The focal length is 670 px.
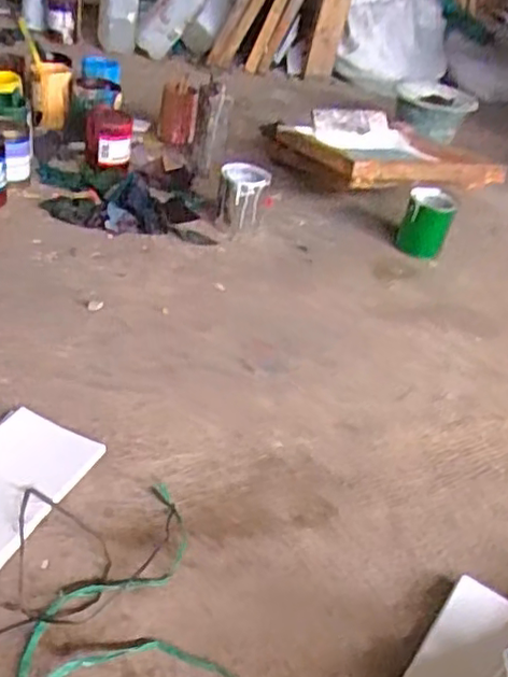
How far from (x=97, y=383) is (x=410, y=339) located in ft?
1.88

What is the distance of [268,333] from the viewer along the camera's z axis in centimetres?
120.5

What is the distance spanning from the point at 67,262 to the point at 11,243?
116 mm

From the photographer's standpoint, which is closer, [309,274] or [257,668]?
[257,668]

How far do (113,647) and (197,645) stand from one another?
92 mm

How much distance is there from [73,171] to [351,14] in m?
1.11

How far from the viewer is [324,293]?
1334mm

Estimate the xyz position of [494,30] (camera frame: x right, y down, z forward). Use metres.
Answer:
(0.791, -1.013, 2.397)

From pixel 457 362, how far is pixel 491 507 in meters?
0.33

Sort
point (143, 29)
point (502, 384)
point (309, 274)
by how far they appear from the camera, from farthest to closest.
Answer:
1. point (143, 29)
2. point (309, 274)
3. point (502, 384)

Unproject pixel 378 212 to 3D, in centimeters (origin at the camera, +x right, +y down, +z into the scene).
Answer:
(28.0, -28.3, 158.8)

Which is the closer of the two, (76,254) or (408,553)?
(408,553)

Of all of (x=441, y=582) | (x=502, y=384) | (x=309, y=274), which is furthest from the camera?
(x=309, y=274)

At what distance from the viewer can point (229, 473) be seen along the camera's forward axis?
0.93m

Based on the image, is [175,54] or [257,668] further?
[175,54]

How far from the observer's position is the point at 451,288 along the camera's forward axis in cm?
141.0

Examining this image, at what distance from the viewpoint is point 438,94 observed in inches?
79.93

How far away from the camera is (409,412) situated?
42.99 inches

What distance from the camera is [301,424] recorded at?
1028 mm

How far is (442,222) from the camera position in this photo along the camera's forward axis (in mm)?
1467

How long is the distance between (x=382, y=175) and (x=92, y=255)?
0.60m

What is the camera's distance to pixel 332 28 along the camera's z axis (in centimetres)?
221.7

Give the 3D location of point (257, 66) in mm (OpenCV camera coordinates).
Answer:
(7, -875, 2264)
